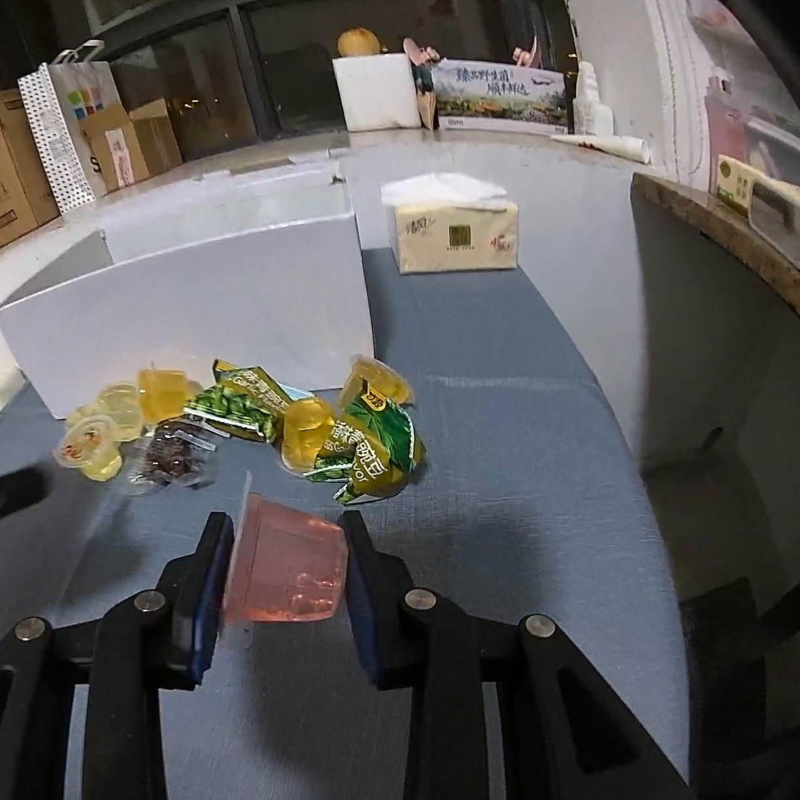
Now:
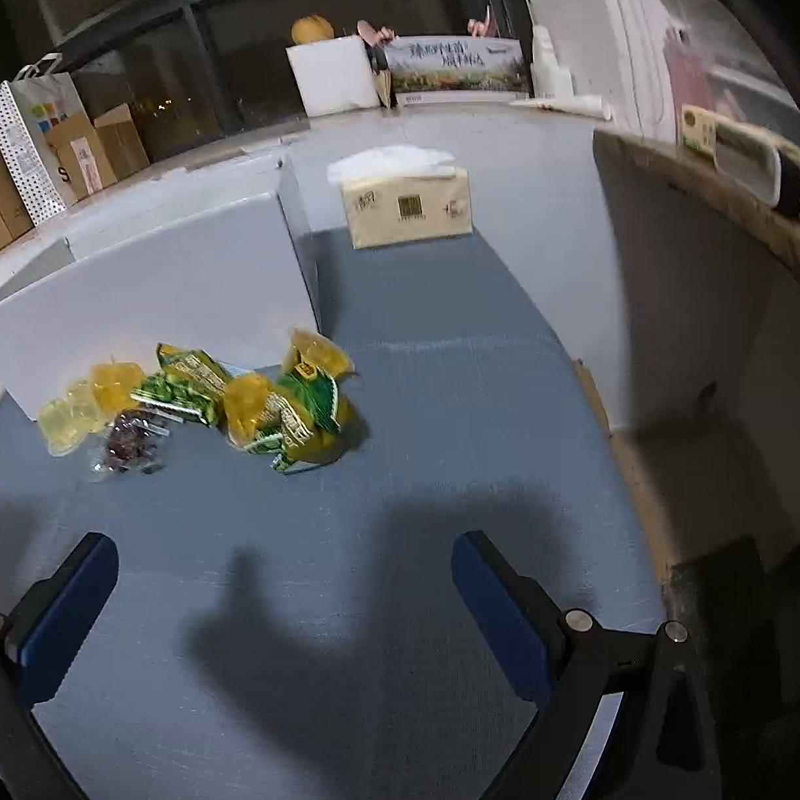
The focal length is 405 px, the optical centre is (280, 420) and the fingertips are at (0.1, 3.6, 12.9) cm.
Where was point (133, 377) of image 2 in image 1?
[180, 386]
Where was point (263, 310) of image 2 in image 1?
[321, 330]
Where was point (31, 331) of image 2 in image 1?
[70, 327]
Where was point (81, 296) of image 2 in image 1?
[126, 297]
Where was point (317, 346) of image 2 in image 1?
[382, 376]
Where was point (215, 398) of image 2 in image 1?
[274, 413]
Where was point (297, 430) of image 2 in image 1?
[371, 465]
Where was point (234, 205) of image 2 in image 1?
[311, 222]
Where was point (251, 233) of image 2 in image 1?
[322, 252]
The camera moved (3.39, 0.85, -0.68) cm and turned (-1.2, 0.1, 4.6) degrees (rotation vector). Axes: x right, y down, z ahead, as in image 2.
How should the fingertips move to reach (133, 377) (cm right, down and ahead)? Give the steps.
In image 1: (180, 386)
Lens distortion: too large to triangulate
Estimated depth: about 26.6 cm
Right of the camera: about -10.2 cm
Down from the camera: about -3.0 cm
Offset = (right, down, depth) - fingertips = (-10.2, -3.0, 26.6) - (0.1, 3.6, 12.9) = (-10.3, -6.6, 13.7) cm
Between the fingers? no
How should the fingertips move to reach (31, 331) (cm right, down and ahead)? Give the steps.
In image 1: (70, 327)
Lens distortion: too large to triangulate
Estimated depth: about 26.3 cm
Right of the camera: about -19.2 cm
Down from the camera: about -6.9 cm
Offset = (right, down, depth) - fingertips = (-19.2, -6.9, 26.3) - (0.1, 3.6, 12.9) = (-19.3, -10.5, 13.4) cm
Between the fingers? no
